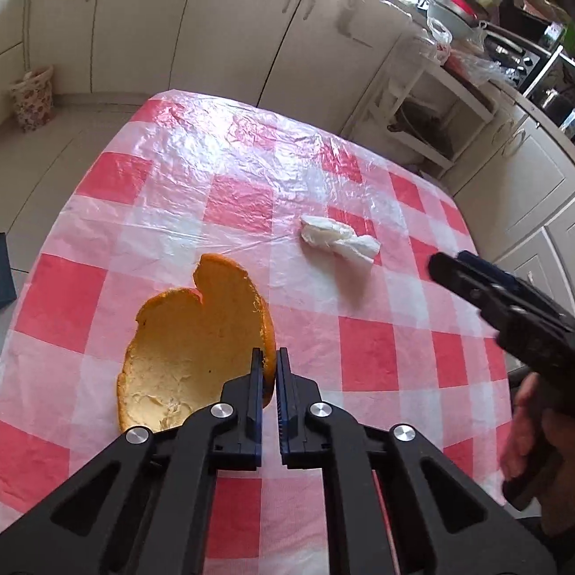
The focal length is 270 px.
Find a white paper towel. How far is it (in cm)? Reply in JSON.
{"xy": [328, 234], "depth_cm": 20.7}
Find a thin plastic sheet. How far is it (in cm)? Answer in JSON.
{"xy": [201, 174], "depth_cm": 21.2}
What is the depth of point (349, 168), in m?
0.293
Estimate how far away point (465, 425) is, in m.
0.184
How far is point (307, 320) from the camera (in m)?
0.184
